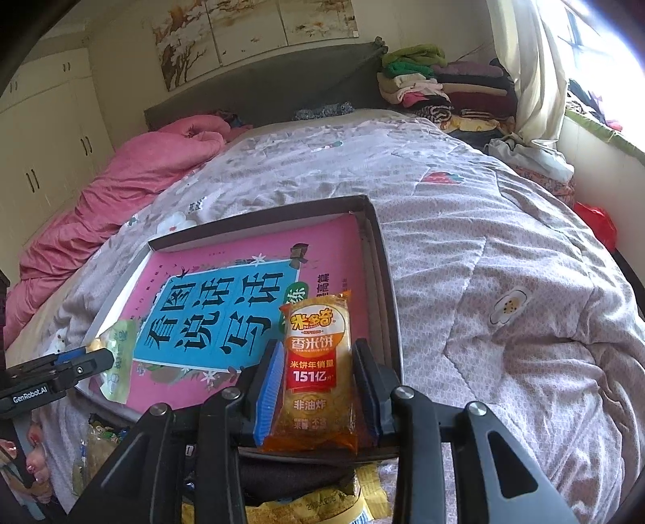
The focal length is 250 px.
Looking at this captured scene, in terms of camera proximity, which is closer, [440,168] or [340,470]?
[340,470]

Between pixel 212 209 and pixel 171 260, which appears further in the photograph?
pixel 212 209

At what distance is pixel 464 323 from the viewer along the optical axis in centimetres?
14.7

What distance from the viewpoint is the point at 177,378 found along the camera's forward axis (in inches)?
6.25

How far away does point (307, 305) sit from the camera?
0.148m

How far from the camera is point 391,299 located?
0.458 ft

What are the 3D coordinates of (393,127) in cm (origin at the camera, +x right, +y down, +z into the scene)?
(24.6, -51.5, 68.7)

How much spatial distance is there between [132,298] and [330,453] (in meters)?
0.292

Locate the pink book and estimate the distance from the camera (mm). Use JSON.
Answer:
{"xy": [242, 258], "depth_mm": 249}

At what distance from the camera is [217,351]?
0.171 m

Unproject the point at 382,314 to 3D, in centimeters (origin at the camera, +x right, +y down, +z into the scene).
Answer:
(4.0, 2.1, 15.3)

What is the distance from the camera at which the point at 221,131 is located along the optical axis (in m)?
1.128

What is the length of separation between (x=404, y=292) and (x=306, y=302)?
2.91 inches

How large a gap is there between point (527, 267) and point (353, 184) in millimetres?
279

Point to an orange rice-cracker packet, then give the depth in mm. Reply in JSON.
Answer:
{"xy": [319, 363], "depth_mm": 119}

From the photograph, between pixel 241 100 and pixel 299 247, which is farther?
pixel 241 100

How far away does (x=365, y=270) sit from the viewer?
194 mm

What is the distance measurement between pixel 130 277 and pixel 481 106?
186.6 centimetres

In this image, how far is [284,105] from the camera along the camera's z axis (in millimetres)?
1545
